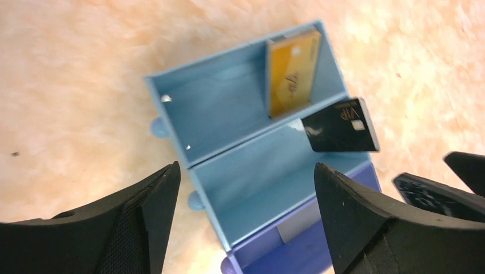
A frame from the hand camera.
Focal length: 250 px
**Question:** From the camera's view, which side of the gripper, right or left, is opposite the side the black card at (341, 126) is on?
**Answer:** left

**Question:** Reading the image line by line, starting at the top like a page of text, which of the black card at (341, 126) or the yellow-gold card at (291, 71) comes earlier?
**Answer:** the yellow-gold card

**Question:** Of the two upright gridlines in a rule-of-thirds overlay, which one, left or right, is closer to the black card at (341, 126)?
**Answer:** right

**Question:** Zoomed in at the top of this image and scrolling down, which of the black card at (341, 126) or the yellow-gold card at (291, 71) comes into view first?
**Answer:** the yellow-gold card

